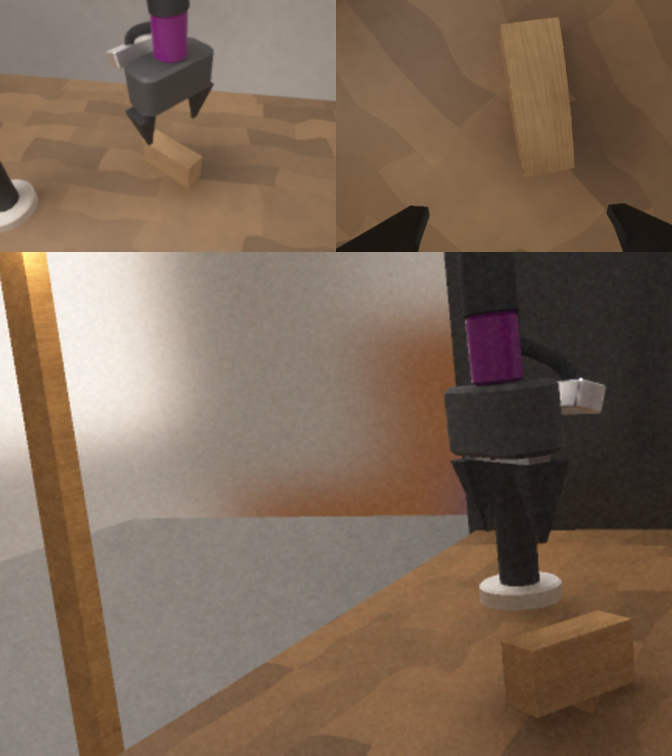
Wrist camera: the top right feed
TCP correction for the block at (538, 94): right 0.02 meters, up 0.03 meters
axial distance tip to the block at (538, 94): 0.08 meters
